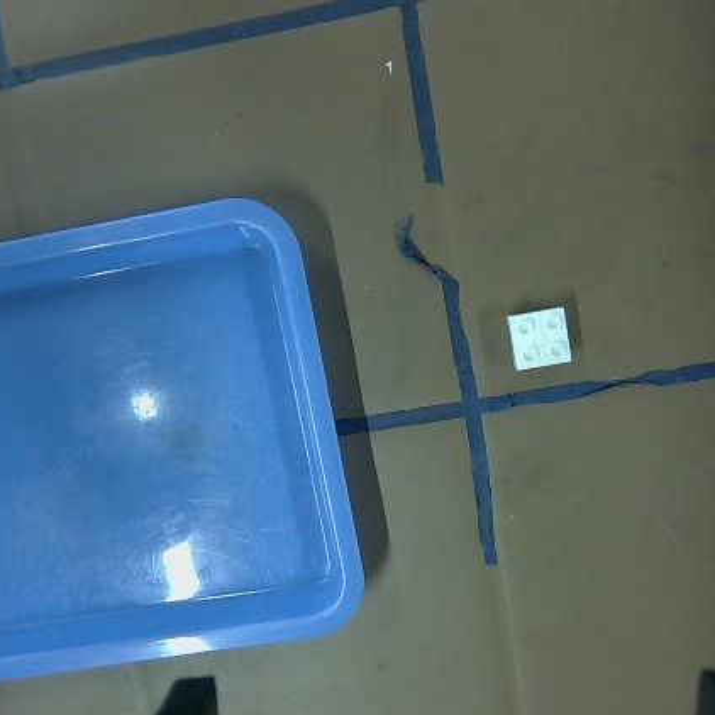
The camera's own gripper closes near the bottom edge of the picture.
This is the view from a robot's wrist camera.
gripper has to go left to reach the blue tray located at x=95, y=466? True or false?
True
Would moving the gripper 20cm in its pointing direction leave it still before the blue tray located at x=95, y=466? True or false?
True
